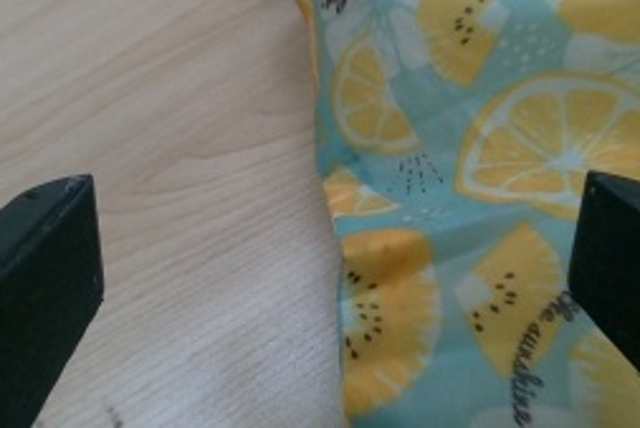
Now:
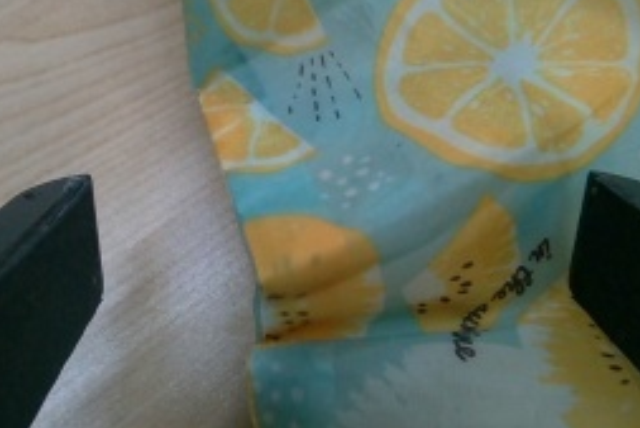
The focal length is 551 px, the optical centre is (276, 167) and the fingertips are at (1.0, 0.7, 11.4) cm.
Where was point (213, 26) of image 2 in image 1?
[336, 135]
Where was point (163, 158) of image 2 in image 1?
[299, 248]
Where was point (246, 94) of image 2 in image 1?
[358, 181]
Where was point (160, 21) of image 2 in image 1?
[298, 142]
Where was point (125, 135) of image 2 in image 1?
[271, 229]
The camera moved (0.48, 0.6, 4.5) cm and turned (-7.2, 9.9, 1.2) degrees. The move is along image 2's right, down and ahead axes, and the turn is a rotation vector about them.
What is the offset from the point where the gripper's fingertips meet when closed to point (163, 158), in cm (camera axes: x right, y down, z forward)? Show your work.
In image 1: (299, 248)
Lens distortion: small
With the camera's turn undone = (299, 248) rotated by (7.2, -9.9, -1.2) degrees = (204, 179)
Disparity in x = 204 - 163 = 41 px
Pixels from centre = 204 - 276 = -72 px
Depth = (focal length · move right - pixels from centre · move ahead) / disparity = (551 · 0.48 - (-72) · 4.5) / 41 = (264.48 - (-324)) / 41 = 588.48 / 41 = 14.4 cm
Right of the camera = (x - centre x) · depth / focal length = (163 - 276) · 14.4 / 551 = -3.0 cm
Down from the camera = (y - centre y) · depth / focal length = (158 - 167) · 14.4 / 551 = -0.2 cm
From the fingertips = (right, down, depth) - fingertips = (-3.0, -0.2, 14.4) - (1.0, 0.7, 11.4) = (-4.0, -0.9, 3.0) cm
Would the fingertips close on that exact spot? no
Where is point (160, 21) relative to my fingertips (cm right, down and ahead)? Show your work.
In image 1: (298, 142)
Lens distortion: small
With the camera's turn undone = (298, 142) rotated by (7.2, -9.9, -1.2) degrees = (201, 72)
Disparity in y = 72 - 21 = 51 px
Pixels from centre = 72 - 167 = -95 px
Depth = (focal length · move down - pixels from centre · move ahead) / disparity = (551 · 0.6 - (-95) · 4.5) / 51 = (330.6 - (-427.5)) / 51 = 758.1 / 51 = 14.9 cm
Right of the camera = (x - centre x) · depth / focal length = (160 - 276) · 14.9 / 551 = -3.1 cm
Down from the camera = (y - centre y) · depth / focal length = (21 - 167) · 14.9 / 551 = -3.9 cm
From the fingertips = (right, down, depth) - fingertips = (-3.1, -3.9, 14.9) - (1.0, 0.7, 11.4) = (-4.1, -4.6, 3.5) cm
Would the fingertips close on that exact spot? no
